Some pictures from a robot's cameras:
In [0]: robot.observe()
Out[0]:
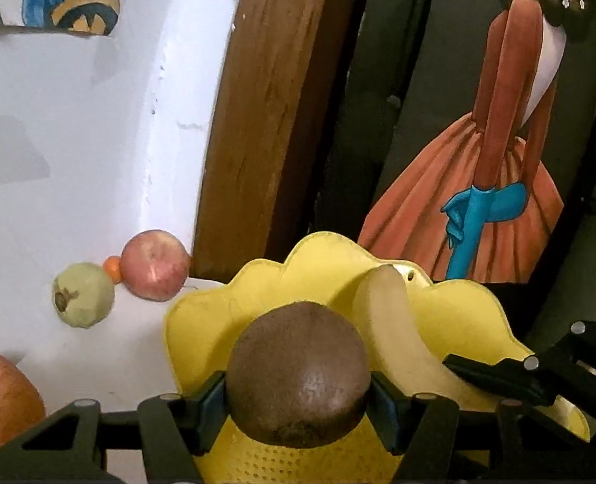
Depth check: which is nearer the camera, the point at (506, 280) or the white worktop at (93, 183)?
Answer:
The white worktop at (93, 183) is nearer.
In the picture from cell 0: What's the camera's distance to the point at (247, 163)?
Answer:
Roughly 0.374 m.
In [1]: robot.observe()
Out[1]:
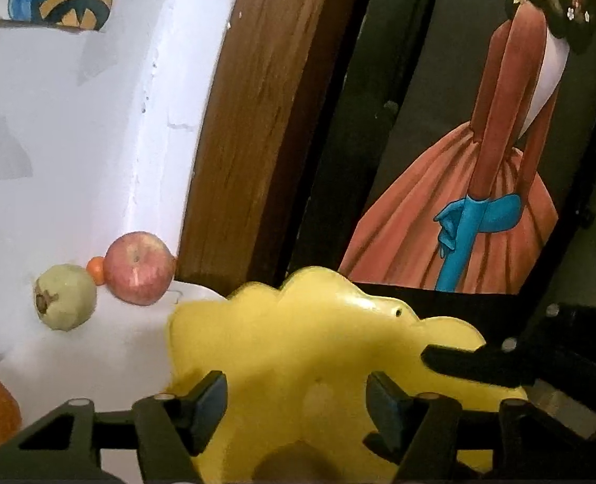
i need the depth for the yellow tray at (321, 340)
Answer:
Approximately 0.245 m.
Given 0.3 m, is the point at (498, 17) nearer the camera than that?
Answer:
nope
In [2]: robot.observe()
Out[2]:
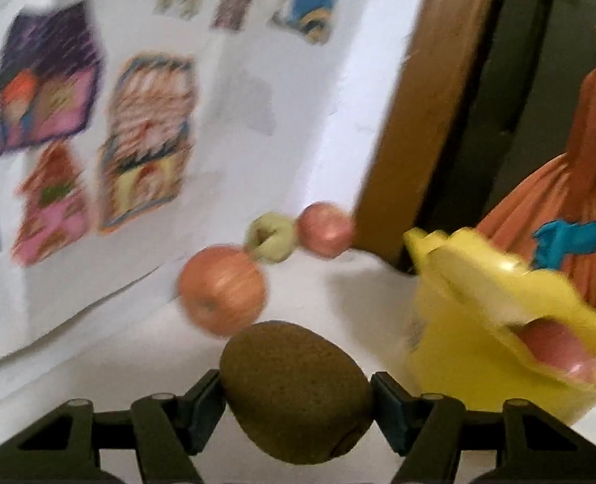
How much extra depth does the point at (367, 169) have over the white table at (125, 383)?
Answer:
0.290 m more distance.
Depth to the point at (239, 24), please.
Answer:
The point at (239, 24) sits about 0.247 m away.
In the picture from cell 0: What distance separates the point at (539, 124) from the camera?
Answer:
Around 0.698 m.
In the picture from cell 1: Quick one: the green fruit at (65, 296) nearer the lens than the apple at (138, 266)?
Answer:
yep
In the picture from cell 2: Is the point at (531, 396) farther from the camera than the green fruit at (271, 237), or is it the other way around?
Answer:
The green fruit at (271, 237) is the farther one.
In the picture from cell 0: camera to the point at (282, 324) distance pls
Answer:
Roughly 0.139 m.
